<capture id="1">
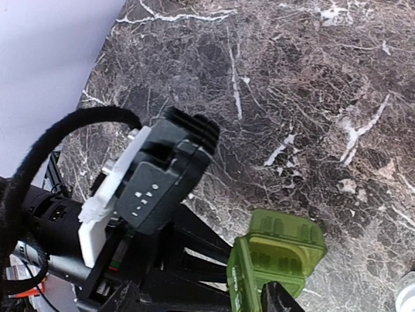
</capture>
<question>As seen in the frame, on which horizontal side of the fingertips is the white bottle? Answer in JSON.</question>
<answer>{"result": "right"}</answer>
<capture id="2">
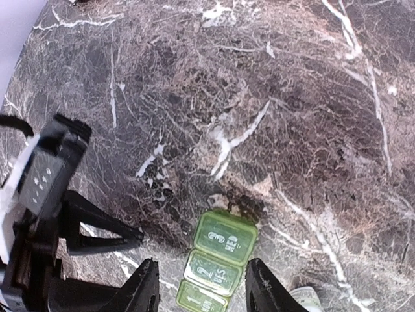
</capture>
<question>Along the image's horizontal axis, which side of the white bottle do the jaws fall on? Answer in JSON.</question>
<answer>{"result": "left"}</answer>
